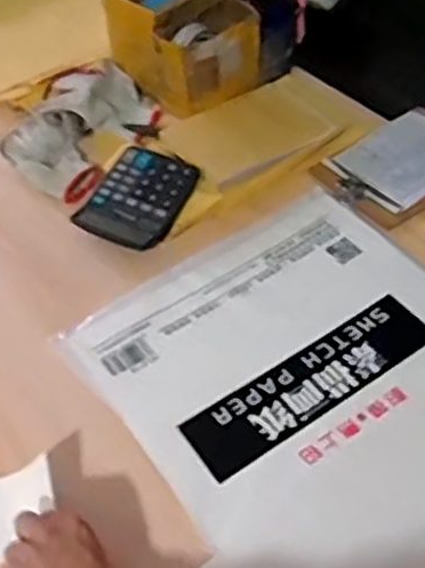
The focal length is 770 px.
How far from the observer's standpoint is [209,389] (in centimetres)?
79.9

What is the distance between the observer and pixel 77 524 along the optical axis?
2.040 feet

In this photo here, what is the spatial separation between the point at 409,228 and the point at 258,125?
0.895ft

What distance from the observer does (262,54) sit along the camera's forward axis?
3.590ft

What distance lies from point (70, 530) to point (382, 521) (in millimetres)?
279

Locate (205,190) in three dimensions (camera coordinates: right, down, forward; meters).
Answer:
(-0.010, -0.119, 0.968)

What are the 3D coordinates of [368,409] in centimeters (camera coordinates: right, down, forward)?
(15.3, 12.2, 78.4)

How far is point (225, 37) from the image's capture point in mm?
1037

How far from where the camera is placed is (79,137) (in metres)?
1.07

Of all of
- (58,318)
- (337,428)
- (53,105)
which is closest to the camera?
(337,428)

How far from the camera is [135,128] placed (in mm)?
1087

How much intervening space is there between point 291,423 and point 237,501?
0.324 feet

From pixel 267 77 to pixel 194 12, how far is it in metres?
0.14

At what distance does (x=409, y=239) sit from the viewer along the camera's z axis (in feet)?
3.04

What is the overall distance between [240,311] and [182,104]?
1.188ft

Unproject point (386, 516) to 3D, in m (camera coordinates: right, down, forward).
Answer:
(0.153, 0.204, 0.715)

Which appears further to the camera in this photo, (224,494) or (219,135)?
(219,135)

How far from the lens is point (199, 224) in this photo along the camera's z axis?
0.95 m

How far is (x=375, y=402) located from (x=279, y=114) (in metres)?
0.48

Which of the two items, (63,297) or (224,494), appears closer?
(224,494)

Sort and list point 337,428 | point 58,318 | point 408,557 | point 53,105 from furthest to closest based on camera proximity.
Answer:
point 53,105 > point 58,318 > point 337,428 > point 408,557

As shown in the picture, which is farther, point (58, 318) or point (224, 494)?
point (58, 318)

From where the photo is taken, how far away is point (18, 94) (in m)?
1.12
